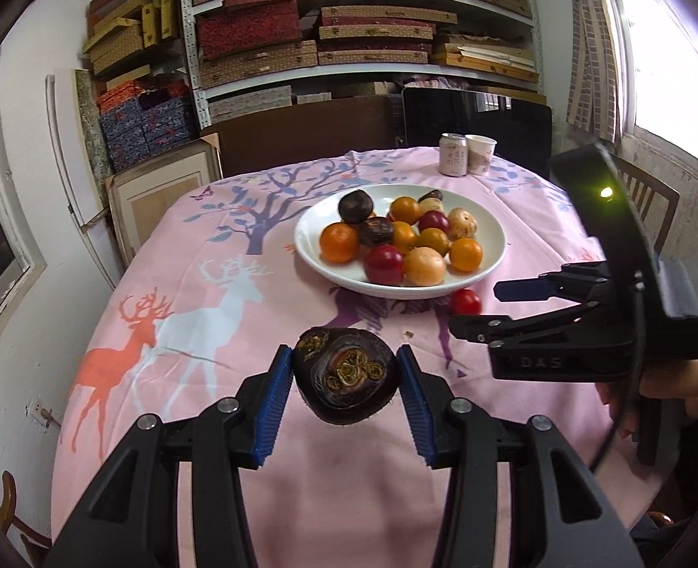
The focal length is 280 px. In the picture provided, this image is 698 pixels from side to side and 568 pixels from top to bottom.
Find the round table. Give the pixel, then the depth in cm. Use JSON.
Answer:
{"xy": [166, 275], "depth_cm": 33.1}

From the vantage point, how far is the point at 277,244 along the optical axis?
373 mm

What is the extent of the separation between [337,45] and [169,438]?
4.664 feet

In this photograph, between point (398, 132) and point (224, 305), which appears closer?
point (224, 305)

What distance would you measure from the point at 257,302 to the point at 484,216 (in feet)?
0.99

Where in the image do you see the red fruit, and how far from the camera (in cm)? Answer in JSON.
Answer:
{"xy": [465, 301], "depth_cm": 23.5}

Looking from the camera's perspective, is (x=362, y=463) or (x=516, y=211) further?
(x=516, y=211)

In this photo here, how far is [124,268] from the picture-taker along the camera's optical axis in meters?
1.18

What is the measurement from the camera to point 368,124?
3.769 feet

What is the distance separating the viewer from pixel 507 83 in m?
1.08

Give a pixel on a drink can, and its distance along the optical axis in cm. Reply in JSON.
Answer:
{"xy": [453, 154], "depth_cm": 52.1}

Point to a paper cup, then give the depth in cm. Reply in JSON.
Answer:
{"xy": [480, 155], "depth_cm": 51.8}

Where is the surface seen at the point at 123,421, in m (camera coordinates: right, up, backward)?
(-0.195, -0.120, -0.162)

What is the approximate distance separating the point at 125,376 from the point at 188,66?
4.365 ft

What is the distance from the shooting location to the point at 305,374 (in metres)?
0.11

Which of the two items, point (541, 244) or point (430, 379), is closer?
point (430, 379)

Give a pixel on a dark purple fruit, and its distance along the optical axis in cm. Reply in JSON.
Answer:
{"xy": [346, 381], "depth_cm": 10.4}

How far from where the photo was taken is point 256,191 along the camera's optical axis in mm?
544

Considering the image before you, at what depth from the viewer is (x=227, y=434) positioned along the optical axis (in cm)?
6.5

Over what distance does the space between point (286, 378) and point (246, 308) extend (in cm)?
18.5

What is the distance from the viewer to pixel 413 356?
0.361 ft

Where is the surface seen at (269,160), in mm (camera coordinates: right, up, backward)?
(-361, 558, -1150)
